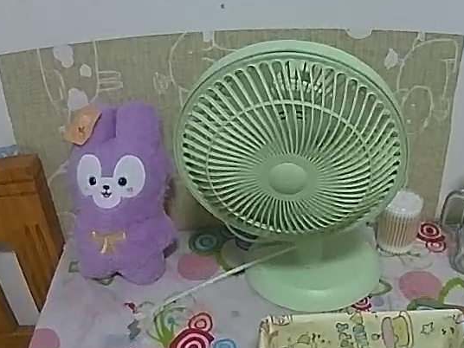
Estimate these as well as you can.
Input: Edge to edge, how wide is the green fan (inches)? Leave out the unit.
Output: 8.3
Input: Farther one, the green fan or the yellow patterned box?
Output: yellow patterned box
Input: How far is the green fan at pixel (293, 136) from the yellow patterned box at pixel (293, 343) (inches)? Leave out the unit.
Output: 7.7
